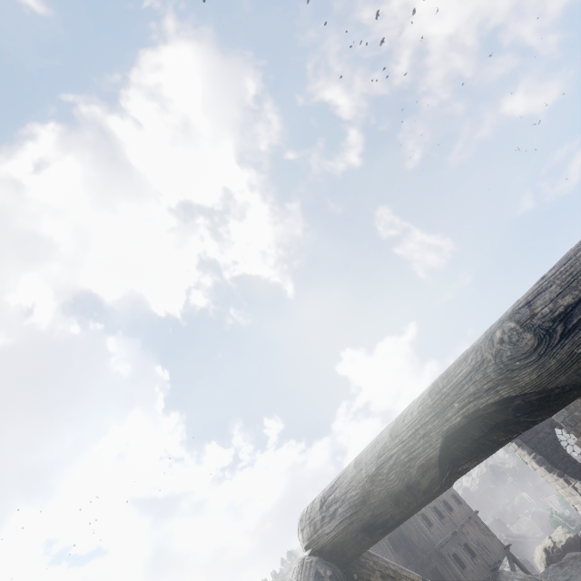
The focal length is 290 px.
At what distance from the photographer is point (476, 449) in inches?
61.9

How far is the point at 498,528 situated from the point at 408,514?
97.0 m

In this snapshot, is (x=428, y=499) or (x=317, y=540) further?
(x=317, y=540)

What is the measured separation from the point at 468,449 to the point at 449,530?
30110 mm

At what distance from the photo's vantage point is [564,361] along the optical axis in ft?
4.09

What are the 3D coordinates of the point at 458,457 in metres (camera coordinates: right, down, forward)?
(0.93, 0.93, 1.61)

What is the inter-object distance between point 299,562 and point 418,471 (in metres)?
1.16

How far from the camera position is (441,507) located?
24.7 m

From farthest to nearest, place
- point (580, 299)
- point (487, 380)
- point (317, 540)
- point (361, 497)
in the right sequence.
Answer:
point (317, 540) > point (361, 497) > point (487, 380) > point (580, 299)

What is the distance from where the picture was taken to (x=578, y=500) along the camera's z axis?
15969 millimetres

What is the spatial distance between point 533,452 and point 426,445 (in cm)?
2344

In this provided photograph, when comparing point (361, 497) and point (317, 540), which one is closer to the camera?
point (361, 497)

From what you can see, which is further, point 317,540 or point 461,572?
point 461,572

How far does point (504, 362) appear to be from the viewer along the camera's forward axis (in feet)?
4.57

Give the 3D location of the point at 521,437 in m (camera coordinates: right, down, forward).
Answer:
(15.74, 9.99, 19.80)

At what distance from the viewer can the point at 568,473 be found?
58.8 ft

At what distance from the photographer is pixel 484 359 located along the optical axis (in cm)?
147

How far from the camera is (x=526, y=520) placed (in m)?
75.9

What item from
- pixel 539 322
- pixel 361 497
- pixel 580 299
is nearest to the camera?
pixel 580 299

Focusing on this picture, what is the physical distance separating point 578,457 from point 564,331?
8477 cm

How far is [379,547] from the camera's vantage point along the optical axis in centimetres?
2108

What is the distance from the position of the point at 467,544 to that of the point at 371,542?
30291 mm

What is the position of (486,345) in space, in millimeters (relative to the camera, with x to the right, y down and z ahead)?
(1007, 283, 1495)
